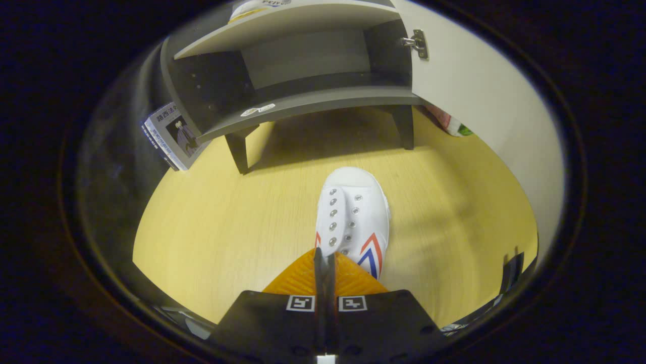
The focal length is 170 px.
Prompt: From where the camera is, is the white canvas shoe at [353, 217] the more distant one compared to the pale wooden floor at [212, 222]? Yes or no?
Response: no

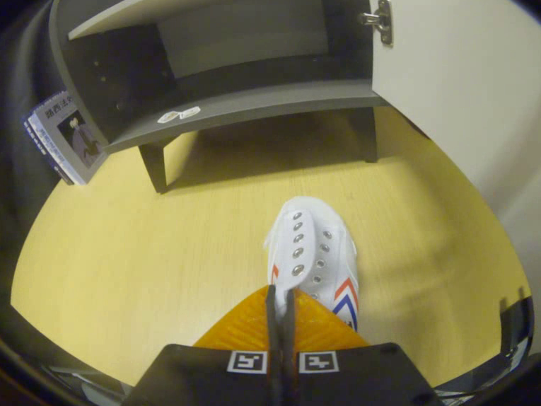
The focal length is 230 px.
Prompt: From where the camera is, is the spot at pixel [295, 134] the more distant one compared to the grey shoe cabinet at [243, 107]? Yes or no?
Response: yes

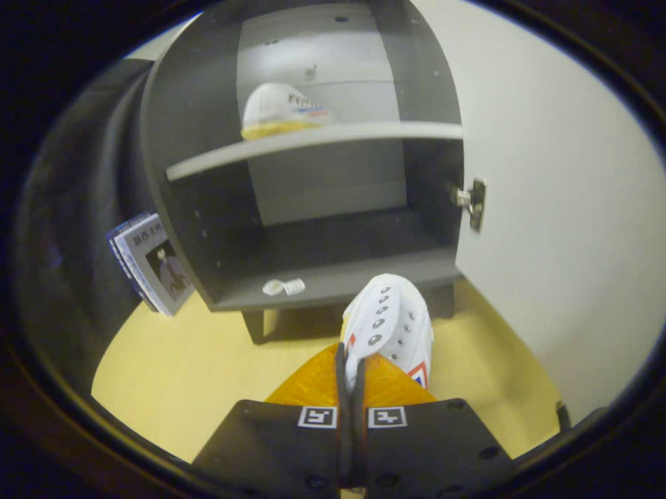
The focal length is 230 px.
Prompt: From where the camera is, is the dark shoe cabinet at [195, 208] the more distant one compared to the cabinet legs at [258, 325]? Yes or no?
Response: no

